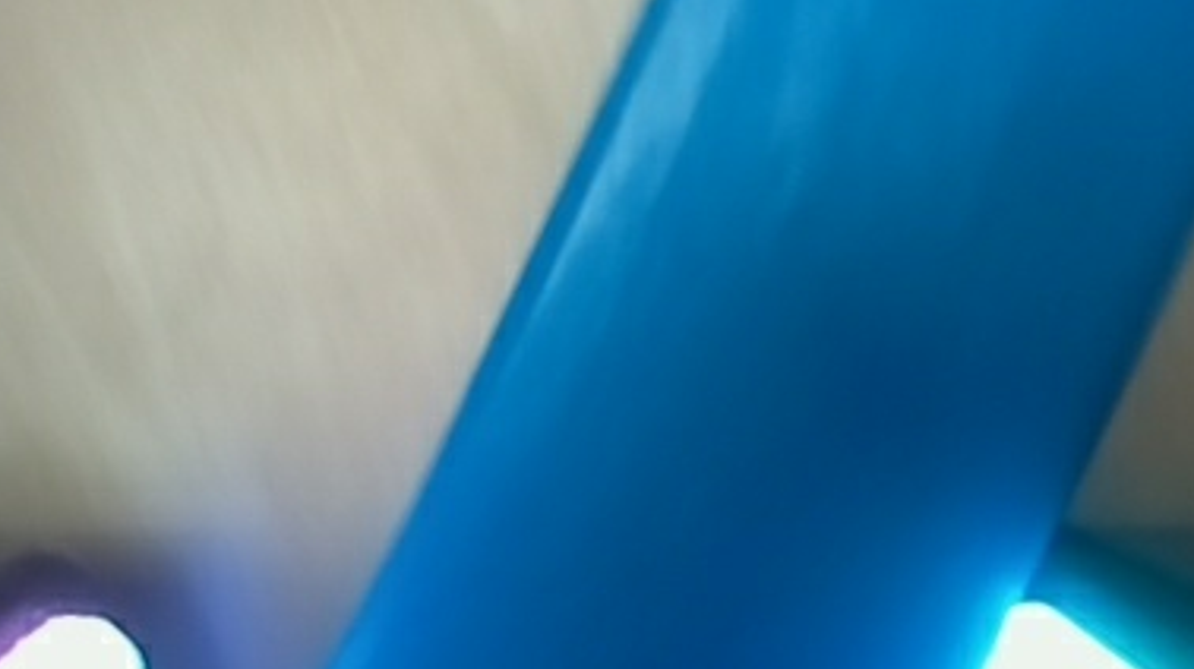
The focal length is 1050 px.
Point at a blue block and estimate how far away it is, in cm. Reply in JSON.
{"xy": [810, 332], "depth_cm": 5.2}
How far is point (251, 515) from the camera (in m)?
0.067
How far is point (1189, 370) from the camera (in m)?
0.058
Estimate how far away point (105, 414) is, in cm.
6.8
